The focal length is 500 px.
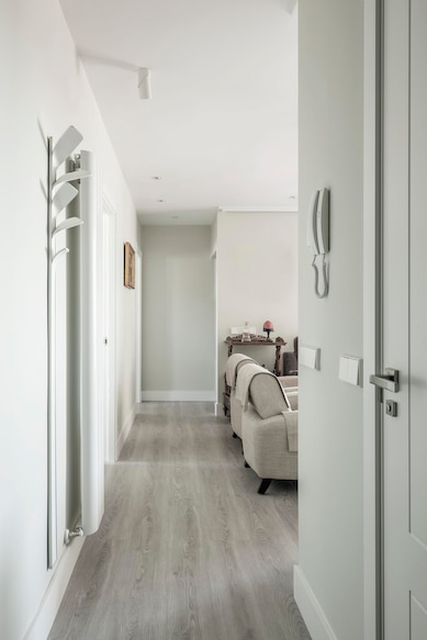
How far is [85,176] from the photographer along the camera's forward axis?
79.9 inches

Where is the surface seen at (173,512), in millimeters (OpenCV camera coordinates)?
(-245, 1189, 3122)

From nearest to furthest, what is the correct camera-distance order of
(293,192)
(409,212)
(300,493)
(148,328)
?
(409,212) < (300,493) < (293,192) < (148,328)

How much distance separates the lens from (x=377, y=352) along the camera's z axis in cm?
126

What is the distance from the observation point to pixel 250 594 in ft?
7.16

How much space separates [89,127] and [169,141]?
3.39 feet

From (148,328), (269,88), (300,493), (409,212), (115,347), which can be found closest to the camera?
(409,212)

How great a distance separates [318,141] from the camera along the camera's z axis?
182 cm

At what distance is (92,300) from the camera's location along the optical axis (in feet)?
7.43

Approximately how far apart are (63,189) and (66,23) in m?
0.97

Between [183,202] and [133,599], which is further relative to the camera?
[183,202]

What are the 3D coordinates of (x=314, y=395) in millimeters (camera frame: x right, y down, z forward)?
(380, 285, 1897)

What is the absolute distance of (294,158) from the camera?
4.34m

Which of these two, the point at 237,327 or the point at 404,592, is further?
the point at 237,327

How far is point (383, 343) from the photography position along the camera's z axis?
1242 millimetres

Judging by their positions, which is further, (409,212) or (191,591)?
(191,591)

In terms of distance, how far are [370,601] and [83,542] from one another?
1825 millimetres

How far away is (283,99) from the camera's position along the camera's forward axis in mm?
3175

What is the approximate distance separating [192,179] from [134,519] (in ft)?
10.7

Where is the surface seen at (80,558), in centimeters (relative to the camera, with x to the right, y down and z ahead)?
(-66, 119, 252)

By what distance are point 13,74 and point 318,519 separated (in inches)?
70.9

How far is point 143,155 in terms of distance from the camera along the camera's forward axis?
13.9ft

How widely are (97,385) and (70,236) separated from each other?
0.73 meters
